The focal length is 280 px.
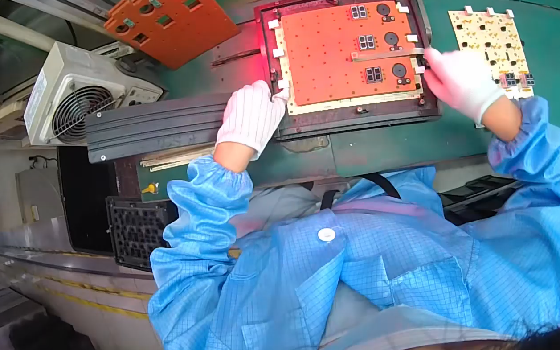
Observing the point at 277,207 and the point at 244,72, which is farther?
the point at 277,207

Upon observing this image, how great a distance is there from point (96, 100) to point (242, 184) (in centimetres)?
27.9

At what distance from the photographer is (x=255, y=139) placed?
1.155 ft

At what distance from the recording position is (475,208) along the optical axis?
2.382ft

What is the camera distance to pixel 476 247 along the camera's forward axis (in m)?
0.217

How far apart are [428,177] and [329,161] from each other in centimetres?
26.9

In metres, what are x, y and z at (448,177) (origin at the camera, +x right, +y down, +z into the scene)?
(0.769, 0.013, 1.081)

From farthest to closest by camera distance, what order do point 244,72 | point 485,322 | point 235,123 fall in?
point 244,72 → point 235,123 → point 485,322

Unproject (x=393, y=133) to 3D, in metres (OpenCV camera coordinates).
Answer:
(0.182, -0.067, 0.409)

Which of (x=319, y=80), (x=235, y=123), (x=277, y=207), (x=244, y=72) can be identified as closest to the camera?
(x=235, y=123)

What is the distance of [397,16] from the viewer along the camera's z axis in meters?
0.351

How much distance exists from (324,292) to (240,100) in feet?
0.850

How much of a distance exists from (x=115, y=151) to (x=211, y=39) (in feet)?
0.854

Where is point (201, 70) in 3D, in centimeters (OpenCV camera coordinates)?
(-15.4, -20.5, 49.6)

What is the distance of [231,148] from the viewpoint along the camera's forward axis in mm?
348

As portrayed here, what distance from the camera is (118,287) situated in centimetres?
178.3

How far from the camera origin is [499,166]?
0.872 feet

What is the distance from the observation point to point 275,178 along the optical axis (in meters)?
0.470

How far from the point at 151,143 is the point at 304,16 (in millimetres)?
312

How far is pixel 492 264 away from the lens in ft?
0.615

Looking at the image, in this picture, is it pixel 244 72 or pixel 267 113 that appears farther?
pixel 244 72

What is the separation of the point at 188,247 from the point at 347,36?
378mm
